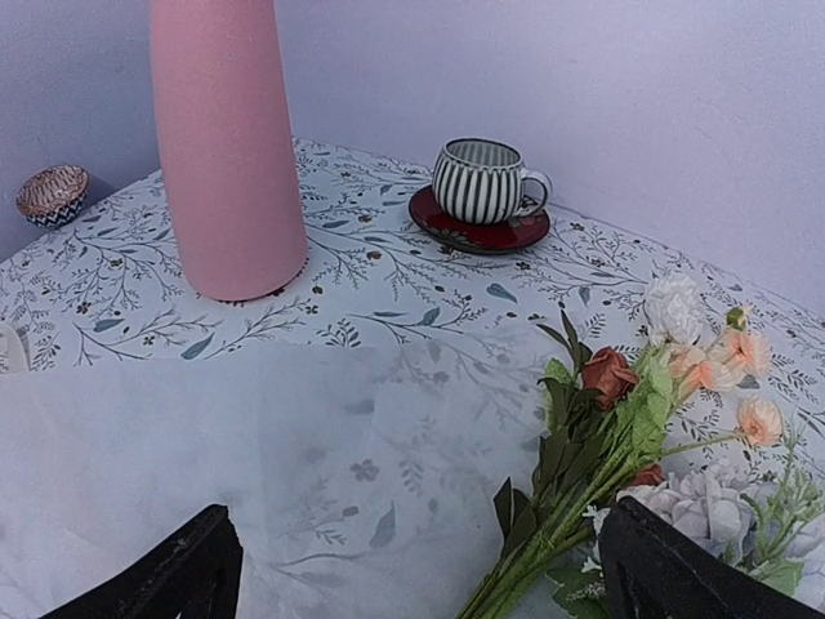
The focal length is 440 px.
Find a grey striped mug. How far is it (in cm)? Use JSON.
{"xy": [480, 174], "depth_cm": 41.9}
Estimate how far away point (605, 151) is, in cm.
46.8
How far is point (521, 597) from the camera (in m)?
0.20
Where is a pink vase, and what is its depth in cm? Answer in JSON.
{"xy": [224, 136], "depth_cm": 27.4}
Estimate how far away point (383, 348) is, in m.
0.34
